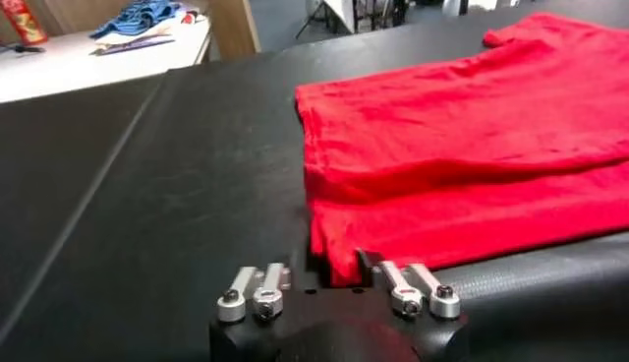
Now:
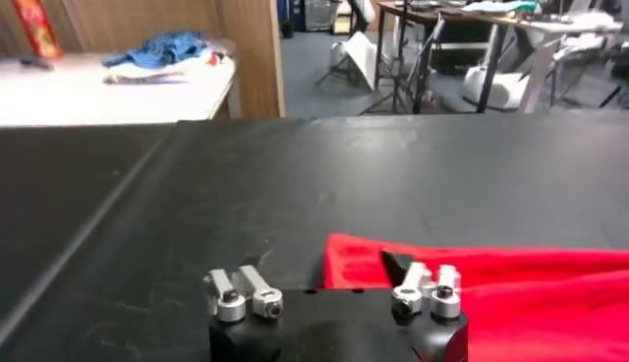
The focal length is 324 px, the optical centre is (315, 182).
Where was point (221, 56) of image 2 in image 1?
[195, 14]
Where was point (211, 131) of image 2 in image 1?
[198, 73]
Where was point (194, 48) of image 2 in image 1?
[169, 9]
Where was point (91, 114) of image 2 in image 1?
[93, 79]
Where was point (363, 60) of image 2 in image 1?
[339, 5]
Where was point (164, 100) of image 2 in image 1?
[152, 59]
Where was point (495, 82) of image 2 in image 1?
[472, 3]
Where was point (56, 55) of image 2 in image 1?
[42, 39]
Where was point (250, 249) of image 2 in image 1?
[238, 138]
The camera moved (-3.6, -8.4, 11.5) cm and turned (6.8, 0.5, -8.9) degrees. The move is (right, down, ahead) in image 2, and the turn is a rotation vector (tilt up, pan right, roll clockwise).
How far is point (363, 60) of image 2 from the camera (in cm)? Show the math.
In image 1: (339, 5)
Lens distortion: small
Corrected for the turn = (339, 5) rotated by (-6.8, -0.5, 8.9) degrees = (358, 57)
Parallax in x = 358 − 363 = -5 px, too small to triangulate
Depth by eye ≈ 304.4 cm
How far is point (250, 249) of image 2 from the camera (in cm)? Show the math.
In image 1: (238, 138)
Lens distortion: small
Corrected for the turn = (238, 138) rotated by (-6.8, -0.5, 8.9) degrees = (241, 165)
Parallax in y = 165 − 249 = -84 px
Pixels from centre = 165 − 182 = -17 px
Depth = (focal length × move down − pixels from centre × move ahead) ÷ parallax = (324 × (-8.4) − (-17) × 11.5) ÷ (-84) = (-2721.6 − (-195.5)) ÷ (-84) = -2526.1 ÷ (-84) = 30.1 cm
